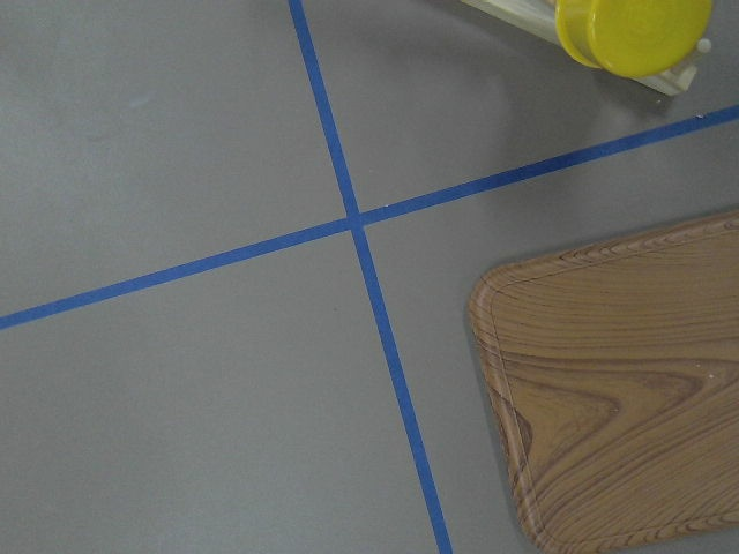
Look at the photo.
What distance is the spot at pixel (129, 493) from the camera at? Its depth is about 43.5 cm.
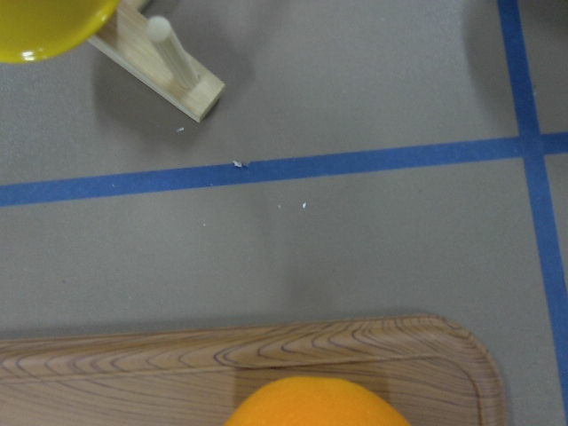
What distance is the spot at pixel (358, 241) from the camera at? Its depth is about 18.5 cm.
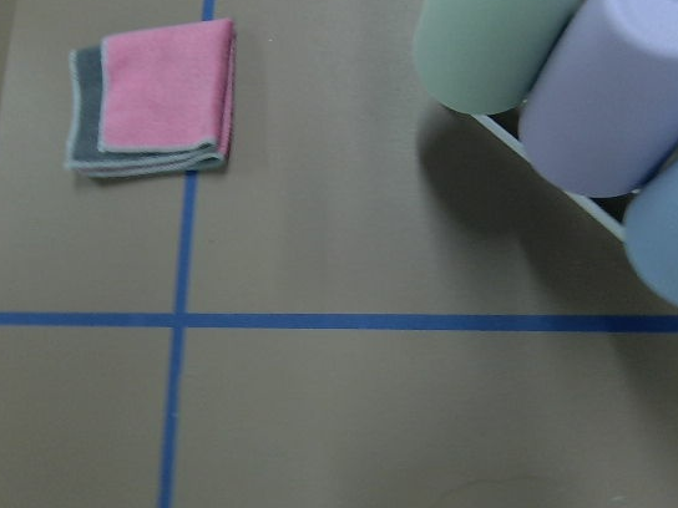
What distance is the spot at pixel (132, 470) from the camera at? Its depth is about 39.2 cm.
